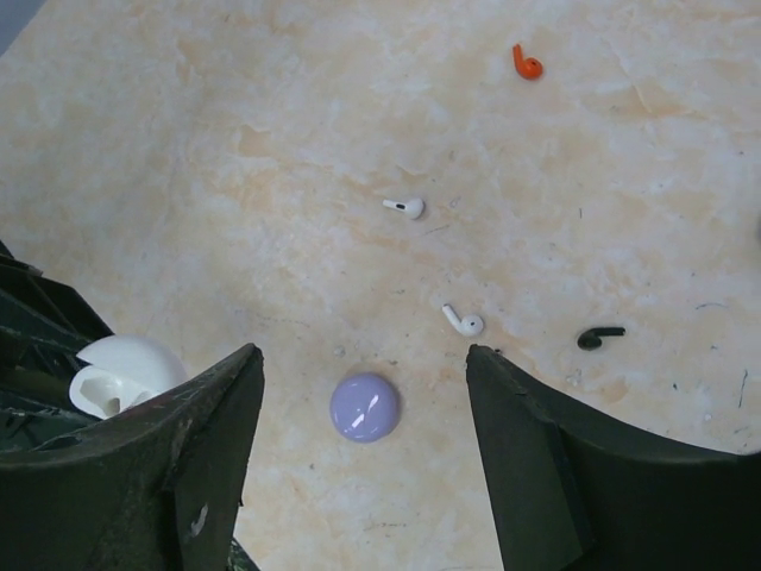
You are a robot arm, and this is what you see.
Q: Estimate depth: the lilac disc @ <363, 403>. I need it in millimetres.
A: about 333 mm
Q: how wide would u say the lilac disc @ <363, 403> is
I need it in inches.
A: about 1.9 in
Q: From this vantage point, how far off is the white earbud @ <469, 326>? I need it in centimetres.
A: about 33.1 cm
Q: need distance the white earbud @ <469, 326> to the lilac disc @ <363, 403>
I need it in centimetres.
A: about 9.3 cm
